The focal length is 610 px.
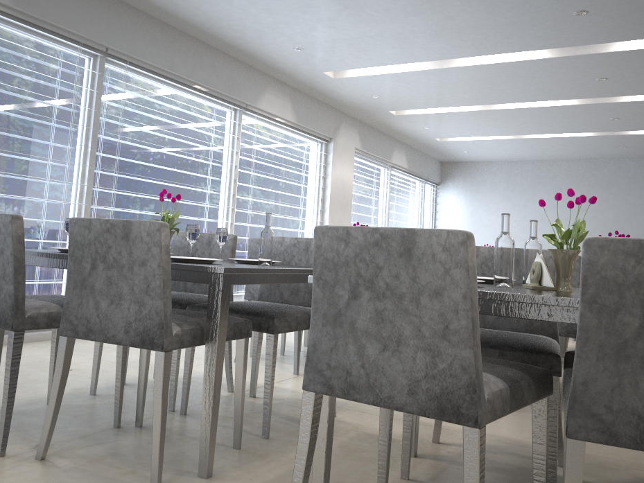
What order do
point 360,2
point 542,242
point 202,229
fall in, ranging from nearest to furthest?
point 360,2 → point 202,229 → point 542,242

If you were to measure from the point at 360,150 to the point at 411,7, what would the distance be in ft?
13.3

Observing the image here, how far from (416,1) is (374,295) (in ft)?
11.3

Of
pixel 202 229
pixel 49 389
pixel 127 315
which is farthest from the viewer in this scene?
pixel 202 229

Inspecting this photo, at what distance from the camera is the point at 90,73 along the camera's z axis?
14.6 ft

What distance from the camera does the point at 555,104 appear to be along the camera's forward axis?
682 centimetres

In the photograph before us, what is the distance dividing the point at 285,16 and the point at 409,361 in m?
3.92

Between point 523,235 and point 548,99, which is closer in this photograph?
point 548,99

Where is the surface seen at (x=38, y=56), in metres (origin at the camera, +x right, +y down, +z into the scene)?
(-1.95, -1.27, 4.11)

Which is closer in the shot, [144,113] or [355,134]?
[144,113]

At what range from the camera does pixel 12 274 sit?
2.01 m

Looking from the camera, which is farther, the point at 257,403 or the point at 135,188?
the point at 135,188

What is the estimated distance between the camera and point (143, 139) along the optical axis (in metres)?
5.00

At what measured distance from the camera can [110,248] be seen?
1.88m

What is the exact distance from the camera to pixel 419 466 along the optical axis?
2.14 metres

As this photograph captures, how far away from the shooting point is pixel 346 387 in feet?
4.50

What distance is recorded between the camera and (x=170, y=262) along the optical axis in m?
2.01

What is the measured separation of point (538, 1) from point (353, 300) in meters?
3.55

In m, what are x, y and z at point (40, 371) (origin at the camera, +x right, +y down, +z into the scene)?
(-1.44, 0.66, 3.19)

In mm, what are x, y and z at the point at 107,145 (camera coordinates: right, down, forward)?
(-1664, -745, 4681)

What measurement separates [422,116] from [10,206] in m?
5.16

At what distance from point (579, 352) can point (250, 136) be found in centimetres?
544

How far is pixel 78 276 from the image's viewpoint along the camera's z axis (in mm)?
1941
